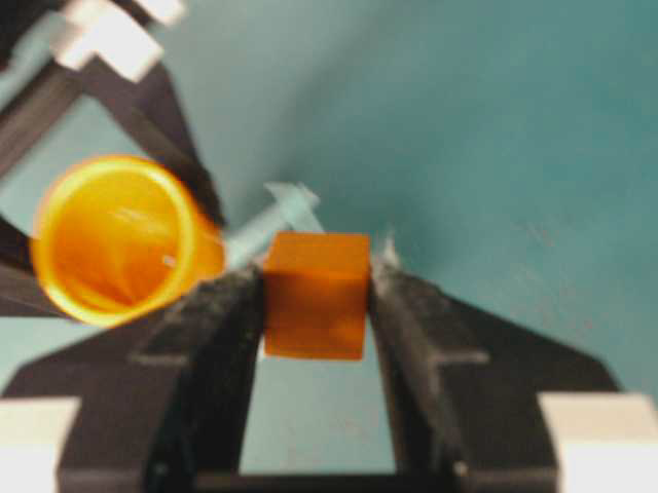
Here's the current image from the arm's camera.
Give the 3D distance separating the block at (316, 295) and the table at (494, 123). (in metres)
~0.179 metres.
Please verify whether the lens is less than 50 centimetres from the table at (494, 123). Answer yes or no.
Yes.
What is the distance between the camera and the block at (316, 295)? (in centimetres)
~14.4 centimetres.
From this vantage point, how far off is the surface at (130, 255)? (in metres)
~0.203 metres.
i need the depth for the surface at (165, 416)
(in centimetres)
~8.0 centimetres.
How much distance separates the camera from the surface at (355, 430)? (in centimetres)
~28.9 centimetres.
